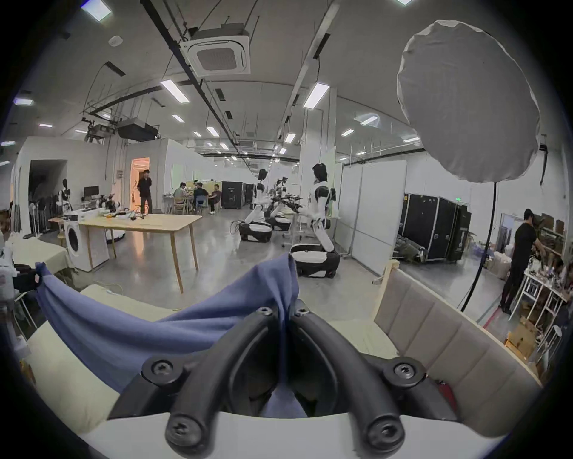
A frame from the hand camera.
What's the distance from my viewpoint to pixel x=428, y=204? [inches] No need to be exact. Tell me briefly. From the lens, pixel x=428, y=204 is about 109 inches away.
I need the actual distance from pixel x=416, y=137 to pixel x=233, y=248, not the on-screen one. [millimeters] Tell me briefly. The estimated distance from pixel x=233, y=248 to pixel x=416, y=137 is 9115 millimeters.
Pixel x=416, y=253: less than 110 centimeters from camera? nope
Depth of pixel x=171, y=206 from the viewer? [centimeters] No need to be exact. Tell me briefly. Pixel x=171, y=206 sits 566 centimeters from the camera.
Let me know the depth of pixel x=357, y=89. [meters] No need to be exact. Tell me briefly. Pixel x=357, y=89 has a depth from the camera of 4.14 meters.
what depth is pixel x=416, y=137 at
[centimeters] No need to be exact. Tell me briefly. Pixel x=416, y=137 lies at roughly 578 centimeters from the camera.
